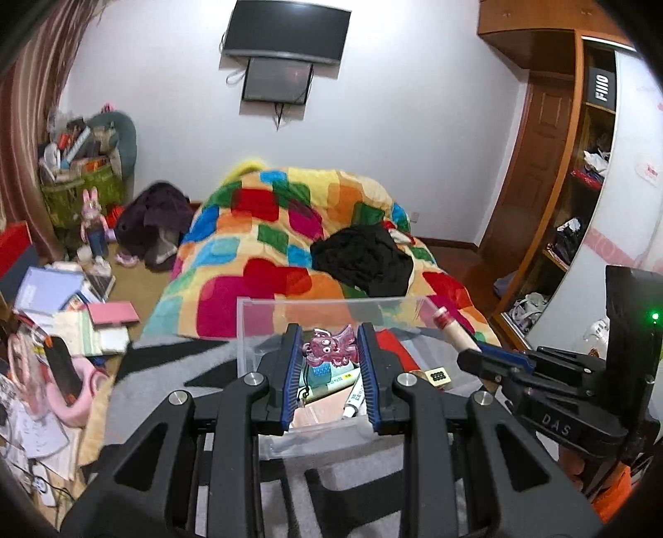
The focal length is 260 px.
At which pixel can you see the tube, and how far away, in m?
[452,328], 0.178 m

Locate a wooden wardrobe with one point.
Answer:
(559,186)

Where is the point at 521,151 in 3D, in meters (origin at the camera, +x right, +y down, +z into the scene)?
(1.692, -1.035, 1.623)

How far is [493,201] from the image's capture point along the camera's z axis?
207.0cm

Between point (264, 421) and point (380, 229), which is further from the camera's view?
point (380, 229)

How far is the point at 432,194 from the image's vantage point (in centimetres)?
197.9

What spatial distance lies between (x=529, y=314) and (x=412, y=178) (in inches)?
51.80

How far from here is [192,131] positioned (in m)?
1.289

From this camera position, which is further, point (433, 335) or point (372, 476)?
point (433, 335)

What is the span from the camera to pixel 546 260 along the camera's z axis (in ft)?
3.842

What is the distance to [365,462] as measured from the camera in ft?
0.620

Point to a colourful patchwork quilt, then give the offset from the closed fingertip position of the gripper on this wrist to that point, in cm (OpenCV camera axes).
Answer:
(264, 232), offset (-19.4, -13.6, 58.8)

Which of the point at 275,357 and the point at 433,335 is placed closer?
the point at 275,357

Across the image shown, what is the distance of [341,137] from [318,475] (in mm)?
1751

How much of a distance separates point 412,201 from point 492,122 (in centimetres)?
110.2

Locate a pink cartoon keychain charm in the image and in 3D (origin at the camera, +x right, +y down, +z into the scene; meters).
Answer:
(330, 347), at (-0.001, 0.039, 0.120)

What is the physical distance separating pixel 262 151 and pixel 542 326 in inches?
79.92

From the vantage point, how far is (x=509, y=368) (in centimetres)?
13.1

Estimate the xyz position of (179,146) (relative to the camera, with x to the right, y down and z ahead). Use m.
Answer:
(-0.998, -0.793, 1.314)

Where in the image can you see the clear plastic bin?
[249, 327]

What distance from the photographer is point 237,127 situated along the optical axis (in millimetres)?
1365

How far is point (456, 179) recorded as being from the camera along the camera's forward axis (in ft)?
6.323
